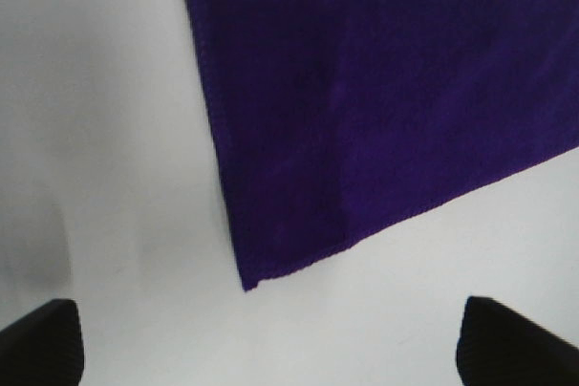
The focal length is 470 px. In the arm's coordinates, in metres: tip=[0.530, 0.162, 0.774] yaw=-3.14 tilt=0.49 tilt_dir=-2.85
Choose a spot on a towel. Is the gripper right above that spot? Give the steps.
Towel: pixel (359, 114)
Going straight down, the gripper lands at: (209, 274)
Offset right in the image ≈ 0.062 m
Offset up in the image ≈ 0.053 m
Image right, in the arm's axes = (cos(yaw), sin(yaw)) = (cos(-3.14), sin(-3.14)) = (-1.000, -0.002)
Image up, in the arm's axes = (-sin(yaw), cos(yaw)) = (0.002, -1.000)
Move = offset right × image right + offset up × image up = 0.062 × (-1.000, -0.002) + 0.053 × (0.002, -1.000) = (-0.062, -0.053) m
New position = tip + move = (0.530, 0.162) + (-0.062, -0.053) = (0.468, 0.109) m
Length of the move = √((-0.062)² + (-0.053)²) = 0.082 m
Lined up (within 0.02 m)? 0.082 ≥ 0.02, so no
